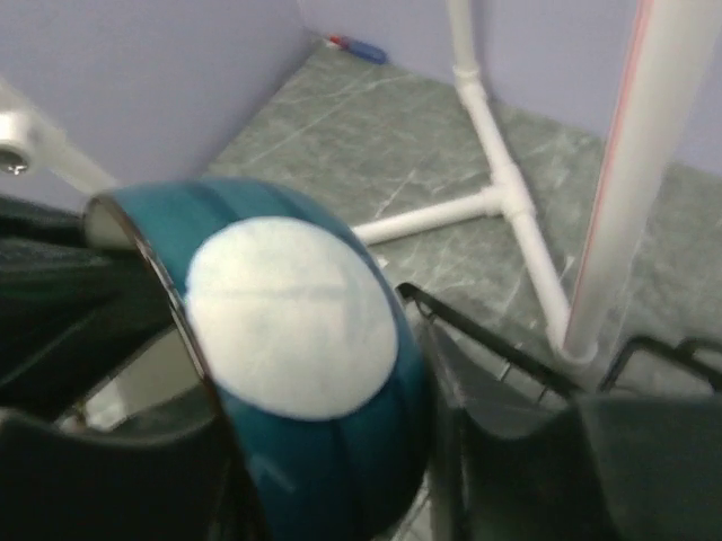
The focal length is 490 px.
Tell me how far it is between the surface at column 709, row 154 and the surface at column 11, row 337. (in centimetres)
The distance is about 60.7 centimetres.
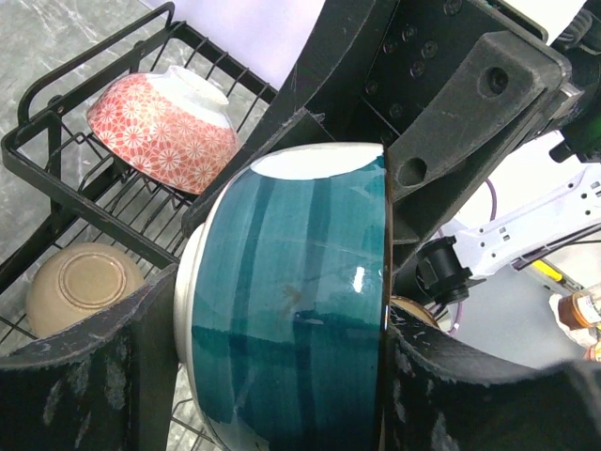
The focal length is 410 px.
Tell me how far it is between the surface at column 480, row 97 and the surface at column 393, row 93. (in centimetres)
The distance is about 4.5 centimetres.
